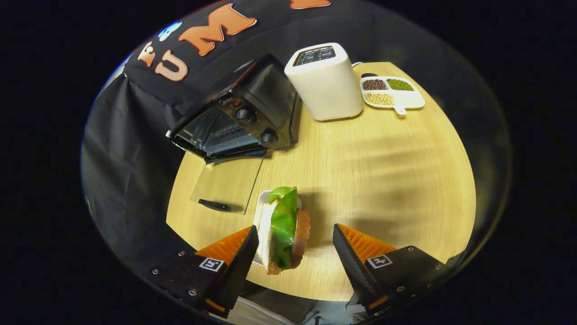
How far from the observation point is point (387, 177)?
215mm

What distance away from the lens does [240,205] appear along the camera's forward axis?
325mm

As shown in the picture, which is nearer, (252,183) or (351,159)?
(351,159)

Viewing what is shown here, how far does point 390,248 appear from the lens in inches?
3.04

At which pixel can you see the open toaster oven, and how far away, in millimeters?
(243, 113), 210 millimeters

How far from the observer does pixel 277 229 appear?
13.4 cm

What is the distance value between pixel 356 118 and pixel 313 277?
0.372 metres

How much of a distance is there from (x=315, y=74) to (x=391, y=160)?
211 millimetres

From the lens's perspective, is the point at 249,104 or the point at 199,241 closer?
the point at 249,104

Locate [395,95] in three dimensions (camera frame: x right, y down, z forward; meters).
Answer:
(0.239, -0.195, 0.237)

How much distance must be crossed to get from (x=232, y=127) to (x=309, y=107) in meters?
0.270

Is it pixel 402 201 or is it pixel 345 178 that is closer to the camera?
pixel 402 201

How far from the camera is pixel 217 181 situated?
40.8cm

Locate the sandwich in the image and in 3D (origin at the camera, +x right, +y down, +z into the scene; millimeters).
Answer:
[285,230], at (-7, 69, 133)

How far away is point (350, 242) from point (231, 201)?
319mm

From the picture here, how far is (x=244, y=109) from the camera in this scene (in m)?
0.210

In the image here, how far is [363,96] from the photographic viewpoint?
0.933 ft

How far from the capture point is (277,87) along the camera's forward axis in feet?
0.878

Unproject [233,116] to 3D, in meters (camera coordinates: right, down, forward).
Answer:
(-0.099, -0.101, 0.221)
